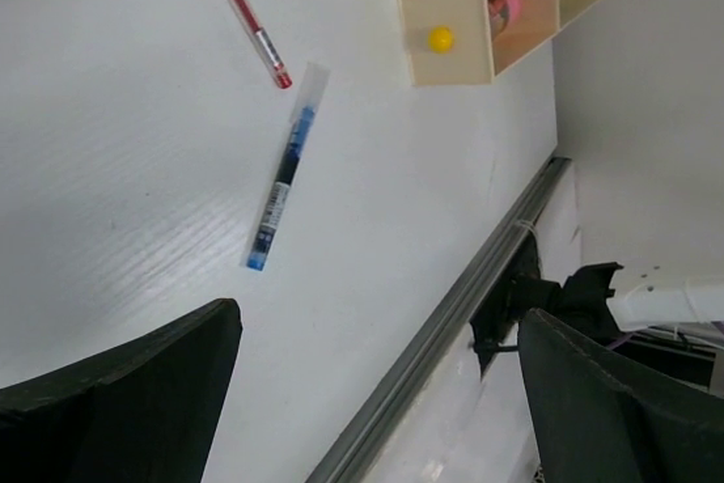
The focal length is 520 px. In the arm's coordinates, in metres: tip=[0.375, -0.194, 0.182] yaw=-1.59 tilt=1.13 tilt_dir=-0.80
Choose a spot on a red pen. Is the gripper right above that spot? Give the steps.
Red pen: pixel (267, 46)
Where the gripper would land: (92, 253)
Gap right in the image ≈ 0.106 m
Gap up in the image ≈ 0.110 m
Image right, in the arm's axes = (cos(yaw), sin(yaw)) = (cos(-1.59), sin(-1.59)) = (-0.019, -1.000)
Image up, in the arm's axes = (-sin(yaw), cos(yaw)) = (1.000, -0.019)
Move = gap right × image right + gap up × image up = 0.106 × (-0.019, -1.000) + 0.110 × (1.000, -0.019) = (0.108, -0.108) m
New position = tip + move = (0.375, -0.194) + (0.108, -0.108) = (0.483, -0.302) m
Length of the move = √(0.108² + (-0.108)²) = 0.153 m
Lined up (within 0.02 m)? 0.153 ≥ 0.02, so no
